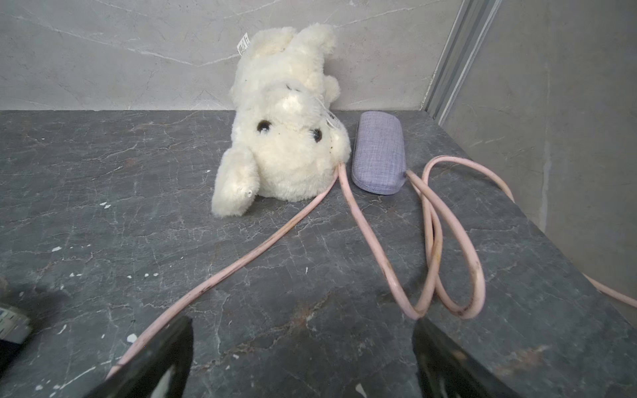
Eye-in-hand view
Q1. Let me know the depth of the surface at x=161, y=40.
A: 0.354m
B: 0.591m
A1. A: 0.354m

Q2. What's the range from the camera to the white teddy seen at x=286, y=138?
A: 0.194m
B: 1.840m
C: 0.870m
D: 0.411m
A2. A: 0.194m

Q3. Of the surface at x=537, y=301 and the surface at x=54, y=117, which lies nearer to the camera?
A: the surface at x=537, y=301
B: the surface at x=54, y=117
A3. A: the surface at x=537, y=301

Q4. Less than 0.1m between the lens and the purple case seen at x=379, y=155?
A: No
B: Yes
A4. A: No

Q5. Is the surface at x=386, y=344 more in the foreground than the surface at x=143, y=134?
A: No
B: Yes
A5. B: Yes

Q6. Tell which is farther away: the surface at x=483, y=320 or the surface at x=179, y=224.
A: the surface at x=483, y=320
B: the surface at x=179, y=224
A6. B: the surface at x=179, y=224

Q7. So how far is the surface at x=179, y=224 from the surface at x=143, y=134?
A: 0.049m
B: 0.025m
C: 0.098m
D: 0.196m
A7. D: 0.196m

